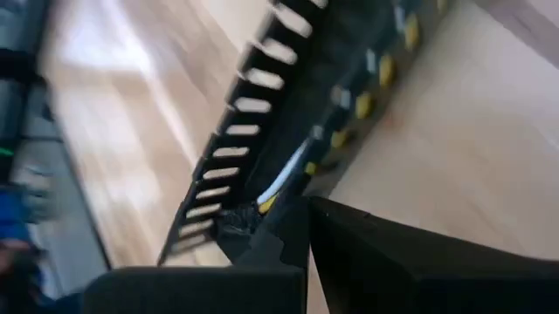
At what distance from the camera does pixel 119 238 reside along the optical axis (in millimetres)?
298

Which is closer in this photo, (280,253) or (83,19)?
(280,253)

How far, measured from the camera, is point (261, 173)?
17.2cm

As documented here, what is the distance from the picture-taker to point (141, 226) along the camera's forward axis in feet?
0.882

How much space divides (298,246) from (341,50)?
0.106m

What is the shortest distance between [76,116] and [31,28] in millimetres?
148

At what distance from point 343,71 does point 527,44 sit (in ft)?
0.224

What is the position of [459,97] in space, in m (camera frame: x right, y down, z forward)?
(0.071, -0.025, 0.112)

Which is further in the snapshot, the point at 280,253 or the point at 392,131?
the point at 392,131

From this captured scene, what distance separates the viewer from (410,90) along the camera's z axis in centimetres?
12.3

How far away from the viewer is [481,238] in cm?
11.1

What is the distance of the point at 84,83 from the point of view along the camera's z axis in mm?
328

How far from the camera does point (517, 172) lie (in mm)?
103

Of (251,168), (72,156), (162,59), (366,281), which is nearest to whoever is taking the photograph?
(366,281)

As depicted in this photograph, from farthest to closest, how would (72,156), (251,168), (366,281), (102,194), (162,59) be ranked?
(72,156), (102,194), (162,59), (251,168), (366,281)

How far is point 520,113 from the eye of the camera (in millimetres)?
102

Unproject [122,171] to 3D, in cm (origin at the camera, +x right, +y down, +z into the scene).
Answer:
(-16.0, 1.3, 28.5)

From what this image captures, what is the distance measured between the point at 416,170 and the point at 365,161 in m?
0.023

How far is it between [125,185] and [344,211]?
26.6cm

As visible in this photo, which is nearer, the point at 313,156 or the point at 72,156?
the point at 313,156

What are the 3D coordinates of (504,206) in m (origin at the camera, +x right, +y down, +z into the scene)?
(0.085, 0.018, 0.106)

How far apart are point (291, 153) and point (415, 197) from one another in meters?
0.066

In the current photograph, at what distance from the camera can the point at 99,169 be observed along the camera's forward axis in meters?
0.317
